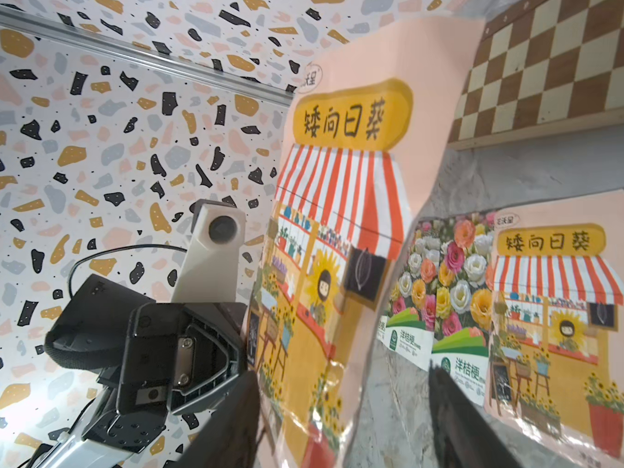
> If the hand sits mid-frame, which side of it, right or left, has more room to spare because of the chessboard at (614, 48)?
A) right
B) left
B
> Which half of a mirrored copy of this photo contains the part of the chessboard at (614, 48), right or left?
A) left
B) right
A
